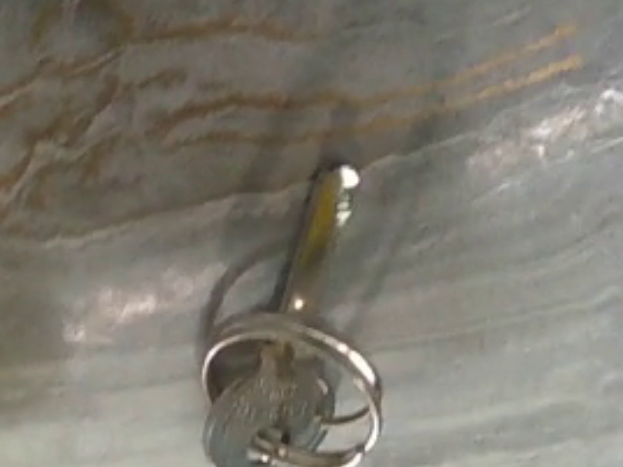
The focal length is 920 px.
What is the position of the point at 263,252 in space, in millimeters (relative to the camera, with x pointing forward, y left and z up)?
(99, 5, -2)

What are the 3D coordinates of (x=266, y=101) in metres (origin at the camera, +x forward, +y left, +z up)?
(0.090, 0.005, 0.013)

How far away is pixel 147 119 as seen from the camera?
0.089m

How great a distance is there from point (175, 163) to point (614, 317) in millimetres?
56

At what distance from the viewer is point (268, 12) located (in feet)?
0.283

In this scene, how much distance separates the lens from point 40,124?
3.44 inches

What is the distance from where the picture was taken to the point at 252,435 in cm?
10.8

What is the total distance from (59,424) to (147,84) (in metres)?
0.043

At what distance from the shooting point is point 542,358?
112 millimetres

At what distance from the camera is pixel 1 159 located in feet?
0.290

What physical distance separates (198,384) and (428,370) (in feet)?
0.089

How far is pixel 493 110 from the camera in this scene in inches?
3.76

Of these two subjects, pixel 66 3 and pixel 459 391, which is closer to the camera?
pixel 66 3

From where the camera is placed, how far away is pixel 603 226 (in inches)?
4.12

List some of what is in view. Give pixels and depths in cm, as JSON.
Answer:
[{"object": "key", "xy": [282, 375], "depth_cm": 10.4}]

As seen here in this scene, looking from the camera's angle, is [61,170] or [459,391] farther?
[459,391]

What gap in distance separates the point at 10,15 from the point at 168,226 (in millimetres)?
27
